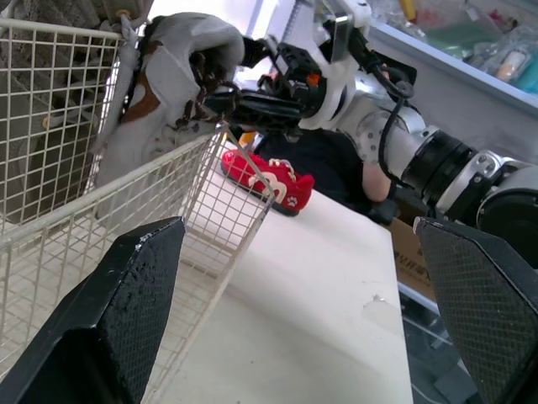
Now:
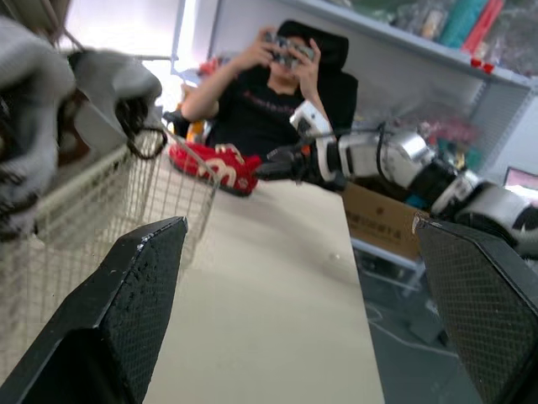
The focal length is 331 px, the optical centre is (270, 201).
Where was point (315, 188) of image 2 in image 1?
[363, 218]
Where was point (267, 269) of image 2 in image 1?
[308, 300]
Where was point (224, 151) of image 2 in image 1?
[277, 166]
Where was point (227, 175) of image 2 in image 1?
[277, 190]
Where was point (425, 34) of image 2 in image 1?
[501, 75]
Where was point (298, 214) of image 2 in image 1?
[345, 244]
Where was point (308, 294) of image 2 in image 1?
[349, 336]
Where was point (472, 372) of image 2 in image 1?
on the gripper
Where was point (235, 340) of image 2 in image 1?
[267, 375]
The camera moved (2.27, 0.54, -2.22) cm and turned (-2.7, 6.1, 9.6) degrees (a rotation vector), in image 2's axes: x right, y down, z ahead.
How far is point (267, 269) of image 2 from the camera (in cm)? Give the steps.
Match in image 1: (308, 300)
Lens distortion: small
Corrected for the turn = (308, 300) rotated by (2.7, -6.1, -9.6) degrees = (287, 278)
Shift in x = 287 - 267 = 20 px
Pixels from centre = 287 - 270 = 17 px
Depth = (focal length * move right - pixels from centre * move ahead) / shift = (331 * 2.27 - 17 * (-2.22)) / 20 = (751.37 - (-37.74)) / 20 = 789.11 / 20 = 39.5 cm
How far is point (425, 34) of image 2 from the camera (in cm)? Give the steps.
Match in image 1: (501, 75)
Lens distortion: small
Corrected for the turn = (501, 75) rotated by (2.7, -6.1, -9.6) degrees = (433, 33)
Shift in x = 433 - 425 = 8 px, too small to triangulate
Depth ≈ 127.7 cm
